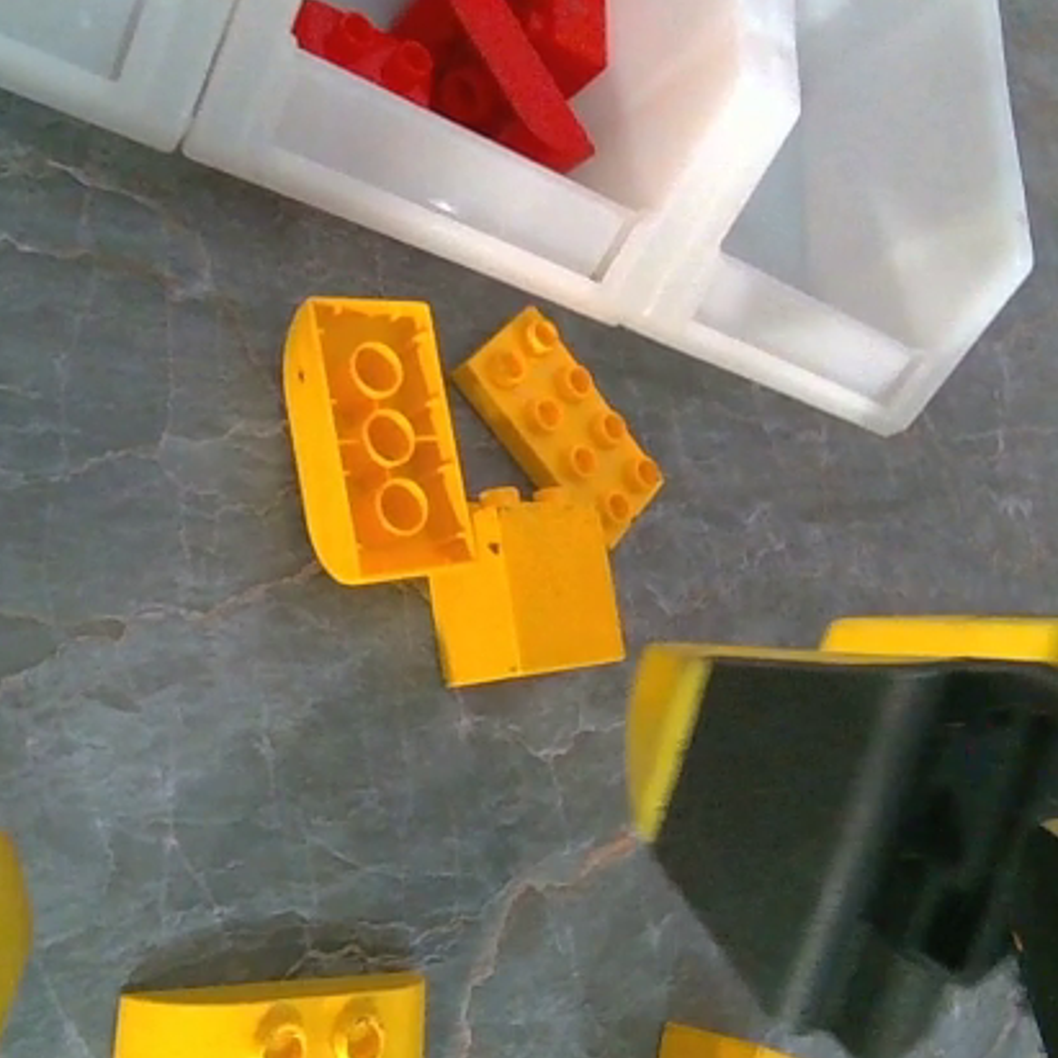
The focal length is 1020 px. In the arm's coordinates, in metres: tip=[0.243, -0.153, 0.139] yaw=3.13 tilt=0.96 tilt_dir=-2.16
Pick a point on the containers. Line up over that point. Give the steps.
Containers: pixel (899, 274)
Going straight down, the gripper lands at: (103, 849)
Offset right in the picture ≈ 0.225 m
Offset up in the picture ≈ 0.178 m
Picture right, in the arm's axes = (cos(yaw), sin(yaw)) = (cos(3.13), sin(3.13)) = (-1.000, 0.012)
Picture up, in the arm's axes = (-sin(yaw), cos(yaw)) = (-0.012, -1.000)
Move = offset right × picture right + offset up × picture up = 0.225 × (-1.000, 0.012) + 0.178 × (-0.012, -1.000) = (-0.227, -0.175) m
New position = tip + move = (0.243, -0.153) + (-0.227, -0.175) = (0.016, -0.328) m
Distance to move = √((-0.227)² + (-0.175)²) = 0.287 m
Lined up before moving (within 0.02 m)? 0.287 ≥ 0.02, so no
